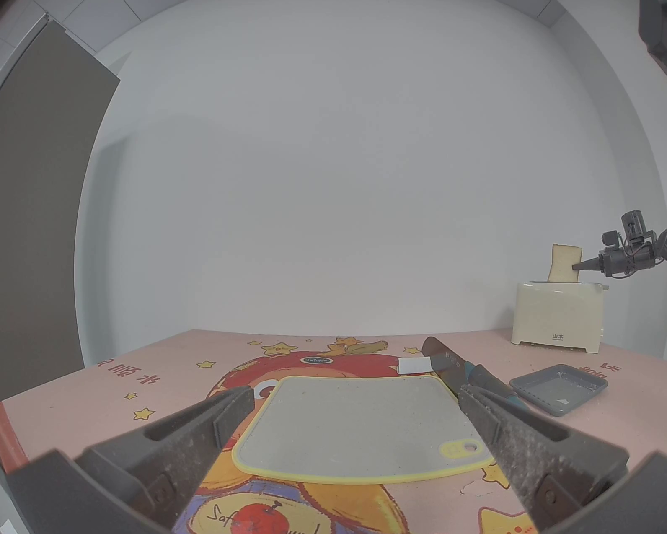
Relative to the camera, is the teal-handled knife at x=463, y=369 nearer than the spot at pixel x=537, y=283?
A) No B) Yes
B)
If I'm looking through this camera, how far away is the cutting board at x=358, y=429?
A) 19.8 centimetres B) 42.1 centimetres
A)
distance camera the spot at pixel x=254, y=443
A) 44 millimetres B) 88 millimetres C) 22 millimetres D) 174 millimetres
D)
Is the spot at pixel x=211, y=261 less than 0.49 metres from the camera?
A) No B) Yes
A)
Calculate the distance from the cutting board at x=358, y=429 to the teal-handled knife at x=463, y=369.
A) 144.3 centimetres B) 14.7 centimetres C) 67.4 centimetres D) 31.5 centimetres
B)
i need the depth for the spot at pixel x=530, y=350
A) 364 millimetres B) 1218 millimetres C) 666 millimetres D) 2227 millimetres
A)
